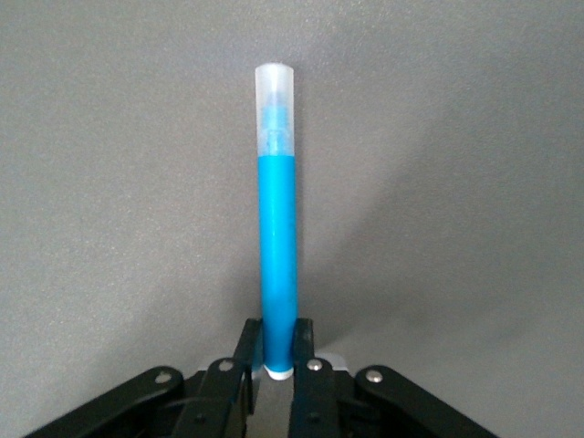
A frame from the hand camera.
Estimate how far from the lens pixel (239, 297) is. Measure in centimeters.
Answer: About 16.0 centimeters.
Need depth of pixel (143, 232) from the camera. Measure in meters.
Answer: Somewhere near 0.155 meters.
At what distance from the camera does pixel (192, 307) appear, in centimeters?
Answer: Roughly 16.1 centimeters from the viewpoint.
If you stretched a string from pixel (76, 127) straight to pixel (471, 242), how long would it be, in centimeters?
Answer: 18.0 centimeters or so.
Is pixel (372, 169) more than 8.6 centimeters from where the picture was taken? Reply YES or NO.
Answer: YES
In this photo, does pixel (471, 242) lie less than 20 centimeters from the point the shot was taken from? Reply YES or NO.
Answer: YES
